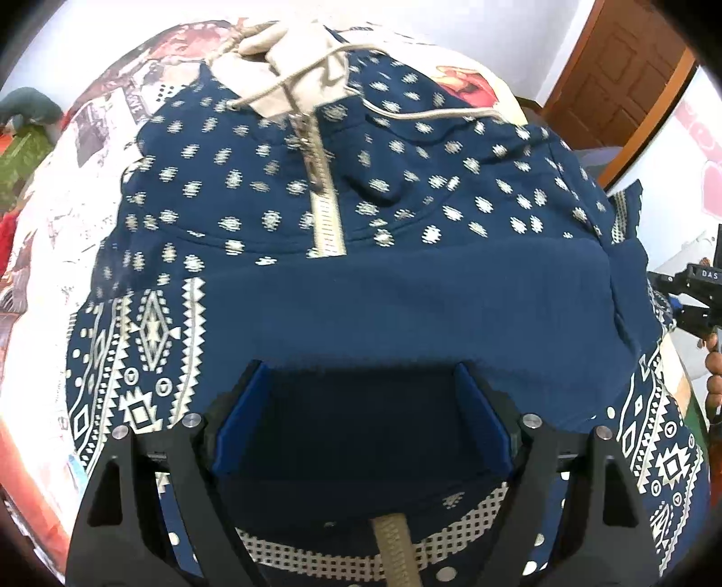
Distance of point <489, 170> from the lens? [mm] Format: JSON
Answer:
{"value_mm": 163}
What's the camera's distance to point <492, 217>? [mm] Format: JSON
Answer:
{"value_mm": 161}
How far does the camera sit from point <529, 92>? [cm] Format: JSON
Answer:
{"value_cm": 135.6}
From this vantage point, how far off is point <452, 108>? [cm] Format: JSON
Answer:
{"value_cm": 16.0}
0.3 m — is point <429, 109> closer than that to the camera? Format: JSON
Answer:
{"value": true}
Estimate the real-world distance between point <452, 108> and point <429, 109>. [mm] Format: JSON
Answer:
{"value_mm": 18}
